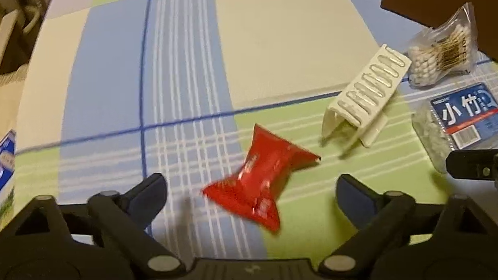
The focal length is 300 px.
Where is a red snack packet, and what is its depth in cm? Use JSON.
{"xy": [250, 193], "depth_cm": 17.0}
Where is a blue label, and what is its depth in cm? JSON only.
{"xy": [469, 113], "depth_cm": 19.5}
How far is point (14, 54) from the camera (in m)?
0.869
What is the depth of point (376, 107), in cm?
18.4
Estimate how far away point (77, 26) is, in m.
0.285
